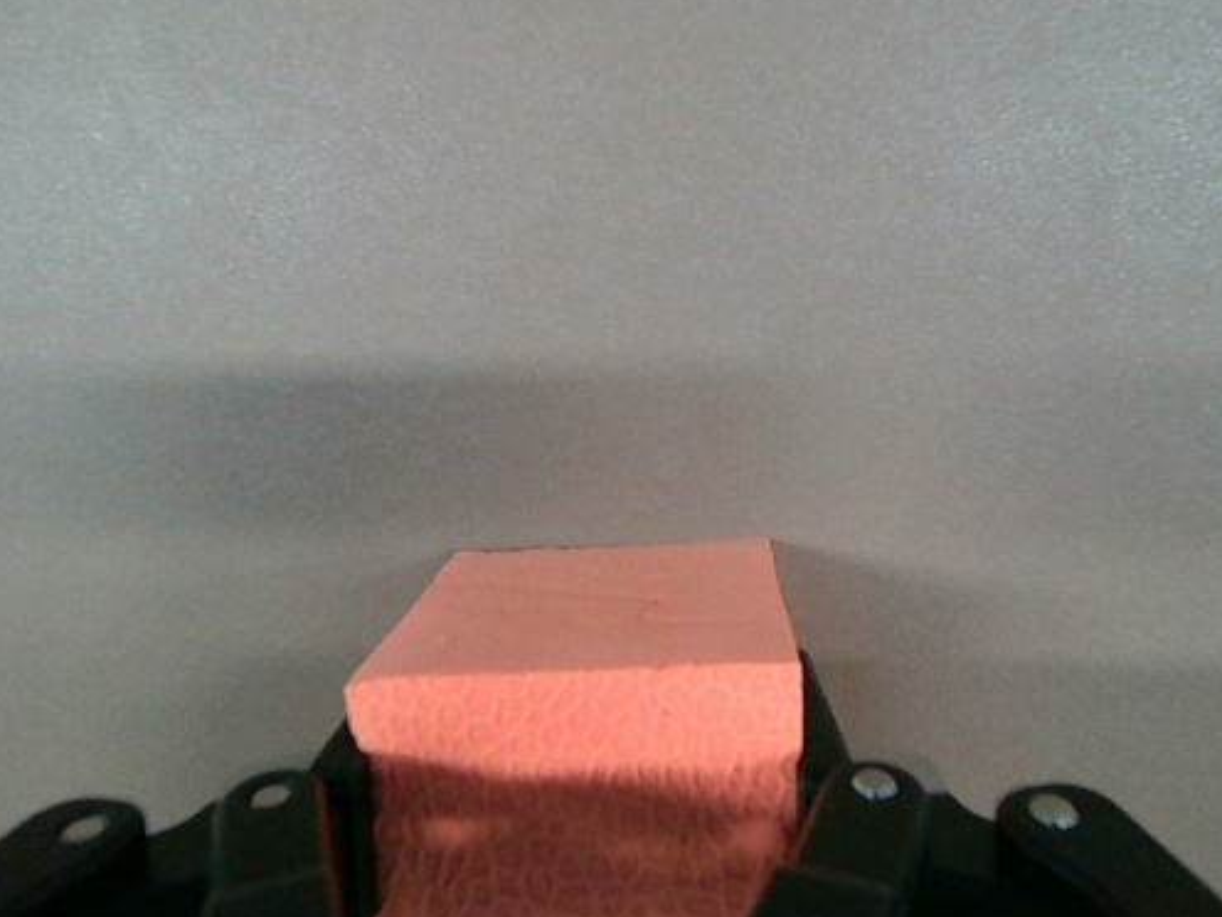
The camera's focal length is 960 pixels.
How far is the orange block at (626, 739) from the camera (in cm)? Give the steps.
Actual size ≈ 5.7 cm
Endpoints: (363, 751), (798, 732)
Size in pixels = sqrt((798 - 363)^2 + (751 - 732)^2) = 435 px
Depth = focal length * actual size / size in pixels = 960 * 5.7 / 435 = 12.6 cm
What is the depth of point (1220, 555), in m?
0.17
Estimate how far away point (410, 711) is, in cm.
11.8
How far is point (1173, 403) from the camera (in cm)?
16.9
